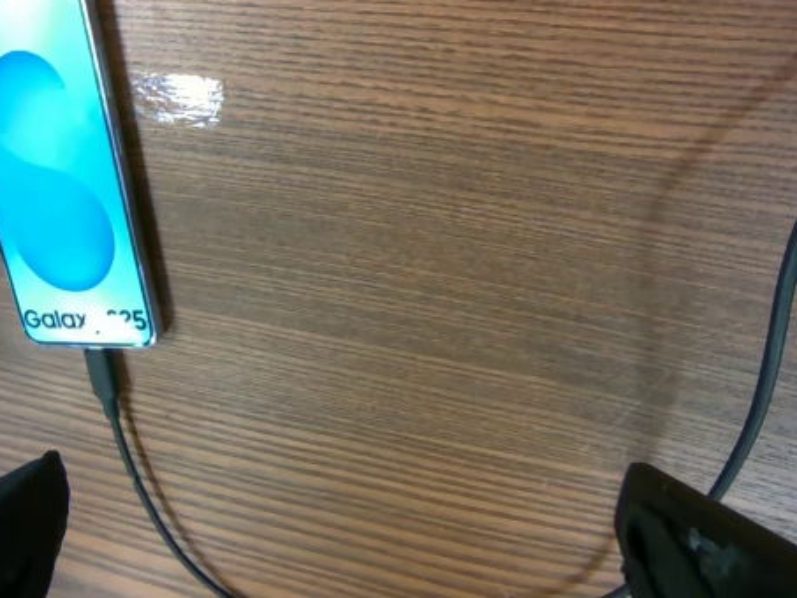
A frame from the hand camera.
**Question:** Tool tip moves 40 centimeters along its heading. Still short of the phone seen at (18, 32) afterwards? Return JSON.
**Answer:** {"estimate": false}

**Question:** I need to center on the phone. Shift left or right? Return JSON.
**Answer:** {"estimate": "left"}

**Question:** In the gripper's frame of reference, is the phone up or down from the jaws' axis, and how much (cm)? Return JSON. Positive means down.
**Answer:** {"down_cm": -6.8}

